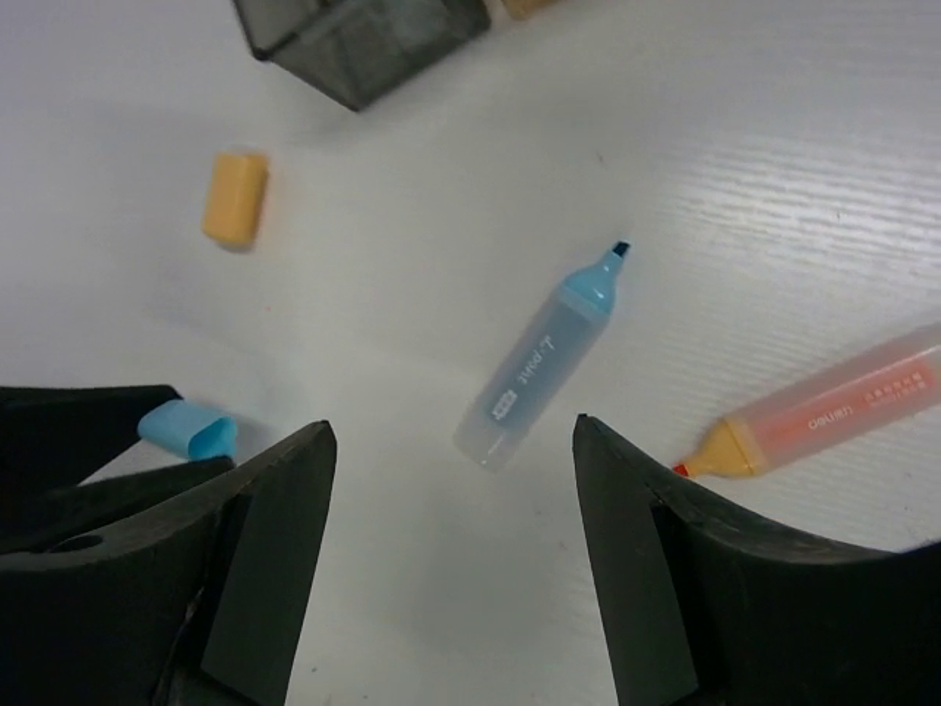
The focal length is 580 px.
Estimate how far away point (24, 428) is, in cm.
21.2
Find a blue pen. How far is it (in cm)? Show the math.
Location: (535, 359)
Edge pixels: (469, 459), (628, 242)
Size in the image = √((628 - 469)² + (459 - 242)²) = 269 px
Real size ≈ 10.9 cm
Depth = focal length · real size / size in the image = 580 · 10.9 / 269 = 23.5 cm
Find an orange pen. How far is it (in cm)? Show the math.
Location: (824, 405)
Edge pixels: (801, 381), (827, 448)
Size in the image = √((827 - 801)² + (448 - 381)²) = 72 px
Real size ≈ 2.4 cm
Depth = focal length · real size / size in the image = 580 · 2.4 / 72 = 19.3 cm
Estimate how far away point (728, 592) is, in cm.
6.1
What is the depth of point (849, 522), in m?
0.200
